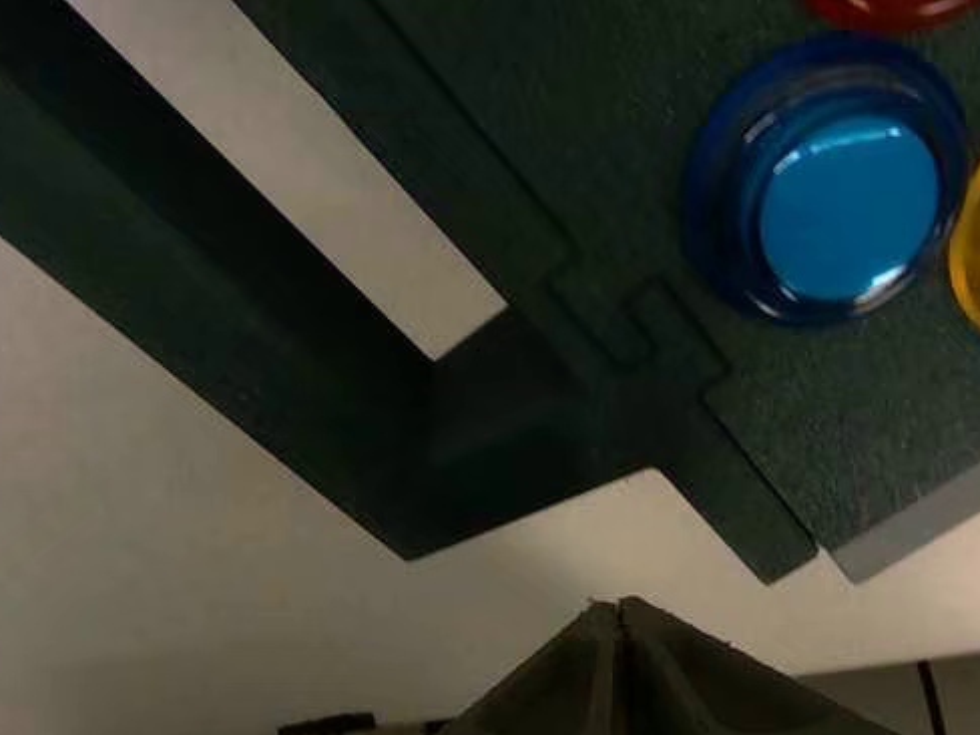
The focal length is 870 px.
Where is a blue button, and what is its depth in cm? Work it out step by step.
Location: (850, 187)
Opposite edges: (849, 119), (849, 300)
Size in pixels = 300 - 119 = 181 px
Physical size ≈ 2.0 cm
Depth = focal length × physical size / size in pixels = 870 × 2.0 / 181 = 9.6 cm
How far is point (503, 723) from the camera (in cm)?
9.1
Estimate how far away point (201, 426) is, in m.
0.212
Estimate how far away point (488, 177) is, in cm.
9.9
